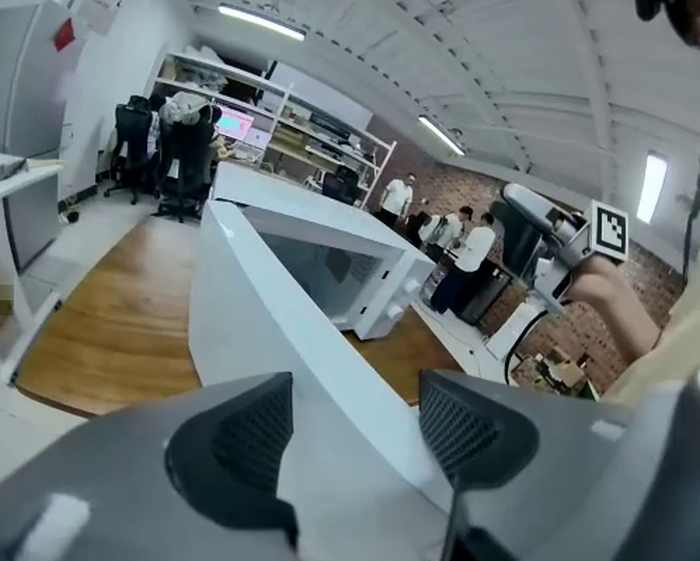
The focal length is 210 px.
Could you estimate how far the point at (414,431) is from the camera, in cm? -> approximately 10.0 centimetres
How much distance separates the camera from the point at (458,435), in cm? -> approximately 6.5 centimetres
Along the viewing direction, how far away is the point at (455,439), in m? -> approximately 0.066 metres
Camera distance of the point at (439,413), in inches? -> approximately 3.1 inches
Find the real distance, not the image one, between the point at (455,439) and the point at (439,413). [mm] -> approximately 13 millimetres
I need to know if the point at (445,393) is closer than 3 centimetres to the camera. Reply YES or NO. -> NO
